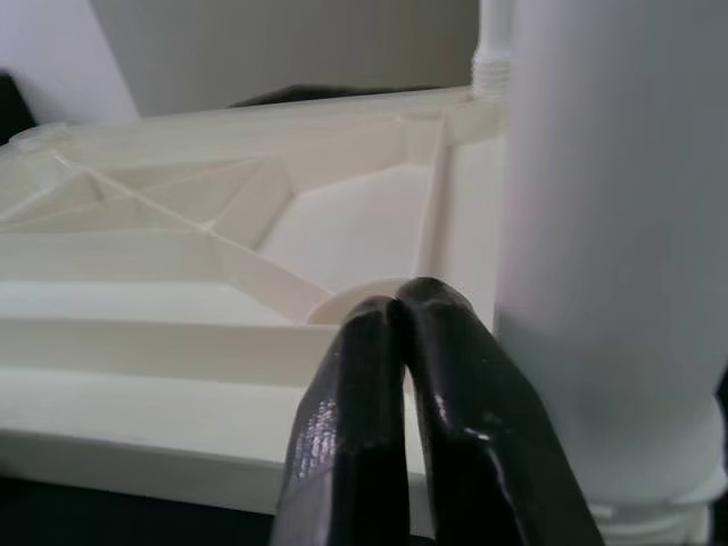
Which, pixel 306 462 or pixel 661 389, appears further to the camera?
pixel 661 389

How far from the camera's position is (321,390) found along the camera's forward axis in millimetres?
67

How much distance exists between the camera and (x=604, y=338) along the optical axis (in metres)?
0.080

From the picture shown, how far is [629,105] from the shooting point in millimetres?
62

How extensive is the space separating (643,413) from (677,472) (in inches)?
0.76

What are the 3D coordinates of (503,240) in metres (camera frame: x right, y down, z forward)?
(0.027, -0.005, 0.090)

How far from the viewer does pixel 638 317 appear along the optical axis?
77mm

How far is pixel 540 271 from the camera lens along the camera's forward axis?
0.081 metres

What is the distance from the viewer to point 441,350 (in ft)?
0.224

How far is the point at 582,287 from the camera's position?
77 millimetres

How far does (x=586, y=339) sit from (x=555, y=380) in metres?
0.011

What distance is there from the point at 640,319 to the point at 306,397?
0.057 metres

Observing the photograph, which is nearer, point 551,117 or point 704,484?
point 551,117

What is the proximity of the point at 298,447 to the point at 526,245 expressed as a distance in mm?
51

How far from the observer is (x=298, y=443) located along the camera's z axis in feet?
0.212

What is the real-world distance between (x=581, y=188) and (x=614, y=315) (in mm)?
24

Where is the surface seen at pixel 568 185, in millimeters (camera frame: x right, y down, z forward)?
(31, -12, 70)

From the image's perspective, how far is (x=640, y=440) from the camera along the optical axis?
9.0cm

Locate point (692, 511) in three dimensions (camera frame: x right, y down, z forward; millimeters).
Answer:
(70, 52, 98)
